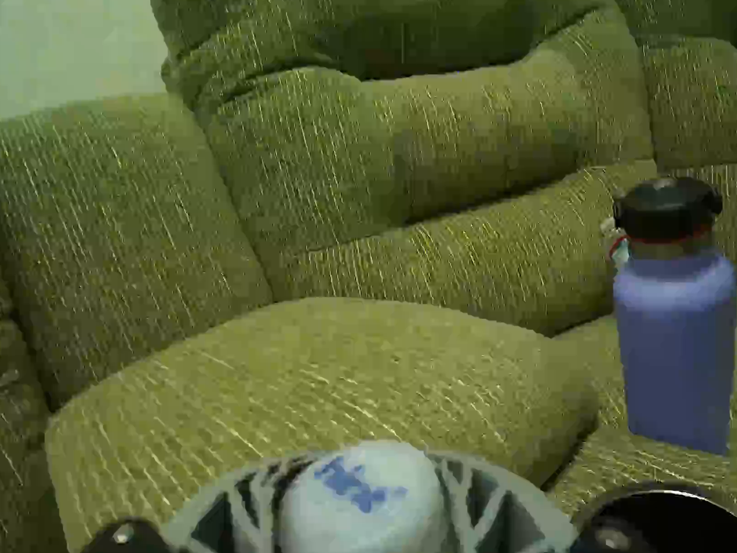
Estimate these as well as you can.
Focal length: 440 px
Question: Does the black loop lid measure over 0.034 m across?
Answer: yes

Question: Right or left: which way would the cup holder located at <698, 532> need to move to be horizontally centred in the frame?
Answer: left

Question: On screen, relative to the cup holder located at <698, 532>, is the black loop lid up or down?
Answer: up

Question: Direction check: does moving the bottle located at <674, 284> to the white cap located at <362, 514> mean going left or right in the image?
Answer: left

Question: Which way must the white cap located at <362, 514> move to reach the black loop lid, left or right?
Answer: right

